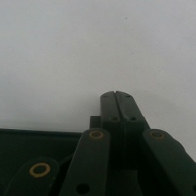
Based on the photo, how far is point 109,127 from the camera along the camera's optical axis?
0.076 metres

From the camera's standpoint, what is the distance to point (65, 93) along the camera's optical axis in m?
0.127

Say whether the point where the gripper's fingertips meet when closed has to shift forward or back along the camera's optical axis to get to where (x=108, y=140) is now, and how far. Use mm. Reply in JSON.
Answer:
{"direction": "back", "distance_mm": 44}

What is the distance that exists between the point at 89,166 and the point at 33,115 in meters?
0.081

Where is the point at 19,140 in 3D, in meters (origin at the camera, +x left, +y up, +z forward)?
(0.049, -0.027, 0.110)

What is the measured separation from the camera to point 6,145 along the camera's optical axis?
110mm

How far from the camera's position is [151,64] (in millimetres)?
133

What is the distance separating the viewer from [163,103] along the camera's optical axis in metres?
0.127

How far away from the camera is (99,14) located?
0.460 ft

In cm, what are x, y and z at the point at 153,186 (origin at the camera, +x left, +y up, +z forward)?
(-1.9, -3.1, 6.1)

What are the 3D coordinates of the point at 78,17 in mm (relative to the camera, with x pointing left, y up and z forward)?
(15, 63, 139)

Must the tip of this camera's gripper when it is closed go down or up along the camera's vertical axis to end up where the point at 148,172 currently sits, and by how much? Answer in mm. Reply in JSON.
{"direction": "down", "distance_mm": 21}

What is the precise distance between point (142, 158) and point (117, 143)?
0.039 feet

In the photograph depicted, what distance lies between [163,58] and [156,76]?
1.5 centimetres

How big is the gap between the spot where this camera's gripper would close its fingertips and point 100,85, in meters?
0.024

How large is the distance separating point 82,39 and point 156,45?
57mm

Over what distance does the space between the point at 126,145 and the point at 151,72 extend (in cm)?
7.3

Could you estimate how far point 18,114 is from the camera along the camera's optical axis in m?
0.123

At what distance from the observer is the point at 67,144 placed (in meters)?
0.091

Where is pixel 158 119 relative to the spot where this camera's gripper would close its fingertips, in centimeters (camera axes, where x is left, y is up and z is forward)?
(-3.4, -0.9, 1.2)

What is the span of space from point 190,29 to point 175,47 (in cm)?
2.1

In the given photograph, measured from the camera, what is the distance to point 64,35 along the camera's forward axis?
5.35 inches
